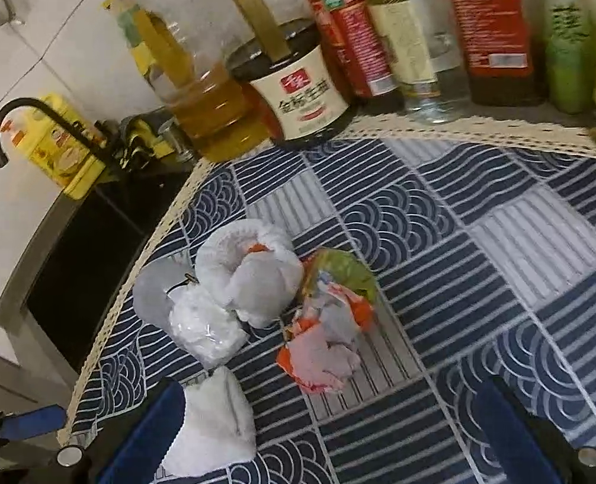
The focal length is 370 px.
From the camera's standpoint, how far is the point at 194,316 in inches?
9.37

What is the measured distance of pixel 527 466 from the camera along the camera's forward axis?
6.4cm

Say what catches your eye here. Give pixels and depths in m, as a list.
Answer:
- faucet [67, 125]: 0.585 m
- white paper towel [214, 427]: 0.186 m
- wrapper [325, 326]: 0.187 m

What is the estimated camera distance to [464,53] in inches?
10.22

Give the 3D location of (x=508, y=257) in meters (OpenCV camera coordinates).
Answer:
(0.133, 0.007, 0.204)

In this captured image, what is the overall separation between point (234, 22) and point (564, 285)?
1.219 feet

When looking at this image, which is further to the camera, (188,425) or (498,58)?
(498,58)

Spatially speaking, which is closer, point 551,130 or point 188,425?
point 188,425

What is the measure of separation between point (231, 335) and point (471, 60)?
29.5 centimetres

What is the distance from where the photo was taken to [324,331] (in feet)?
0.611

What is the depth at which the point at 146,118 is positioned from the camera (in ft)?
1.883

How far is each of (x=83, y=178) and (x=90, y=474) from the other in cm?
78.4

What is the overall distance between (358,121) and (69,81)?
695 millimetres

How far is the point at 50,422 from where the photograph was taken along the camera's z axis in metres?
0.194

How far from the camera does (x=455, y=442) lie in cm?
15.8

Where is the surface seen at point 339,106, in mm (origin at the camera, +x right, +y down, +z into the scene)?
(39, -137, 346)

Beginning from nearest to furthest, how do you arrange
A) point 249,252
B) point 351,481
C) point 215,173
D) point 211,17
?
point 351,481
point 249,252
point 211,17
point 215,173

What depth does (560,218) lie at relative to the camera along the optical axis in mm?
198
